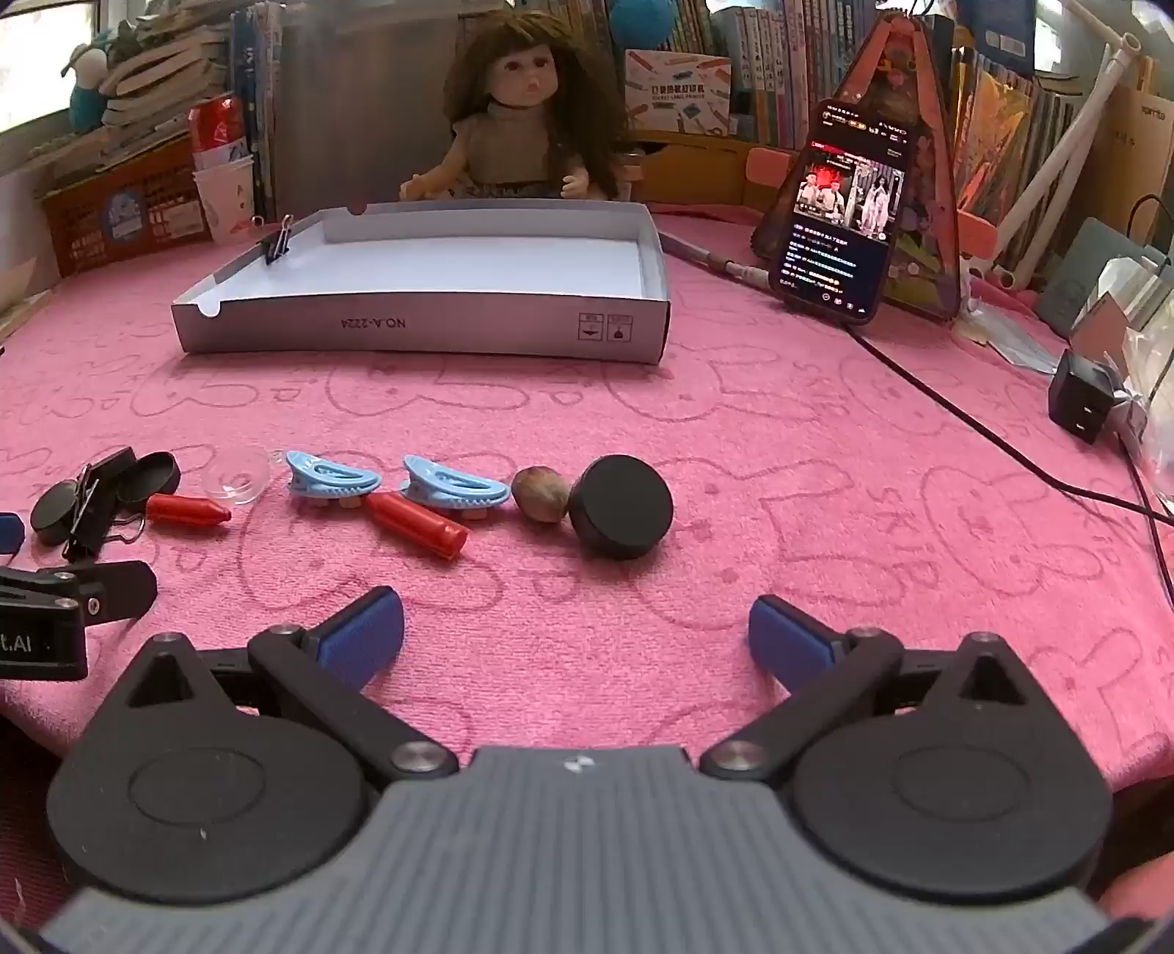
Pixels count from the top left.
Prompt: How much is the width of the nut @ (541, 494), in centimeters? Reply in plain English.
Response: For the nut @ (541, 494), the width is 2.0 centimeters.

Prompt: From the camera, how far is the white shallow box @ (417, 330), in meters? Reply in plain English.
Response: The range from the camera to the white shallow box @ (417, 330) is 0.270 meters.

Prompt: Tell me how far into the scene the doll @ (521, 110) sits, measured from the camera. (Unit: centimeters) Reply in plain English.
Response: The doll @ (521, 110) has a depth from the camera of 43.9 centimeters.

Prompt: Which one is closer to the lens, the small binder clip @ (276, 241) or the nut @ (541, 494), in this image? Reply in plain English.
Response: Comparing how far the small binder clip @ (276, 241) and the nut @ (541, 494) are from the camera, the nearer is the nut.

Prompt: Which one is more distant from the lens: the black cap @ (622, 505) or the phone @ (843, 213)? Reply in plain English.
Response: Comparing the black cap @ (622, 505) with the phone @ (843, 213), the object at greater depth is the phone.

